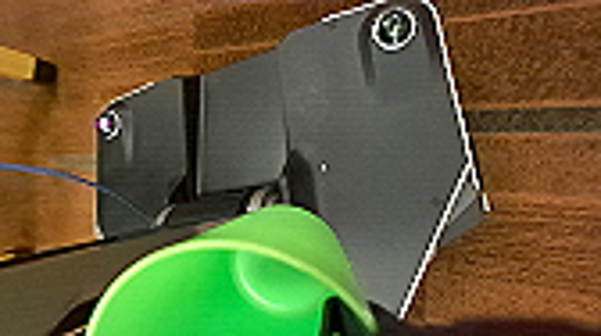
Which one is more in the foreground, the spot at pixel (516,84) or the green bowl seen at (237,284)?
Answer:
The green bowl seen at (237,284)
How far away does the spot at pixel (552,201) sit from the point where this was shot (inches)?
Answer:
23 inches
Which has the lower depth value, the spot at pixel (302,184) or the spot at pixel (37,105)?
Answer:
The spot at pixel (302,184)
please estimate depth for the spot at pixel (477,241)
Use inches.
Answer:
25 inches
Can you tell me which is farther away, the spot at pixel (69,137) or the spot at pixel (413,237)?
Answer:
The spot at pixel (69,137)
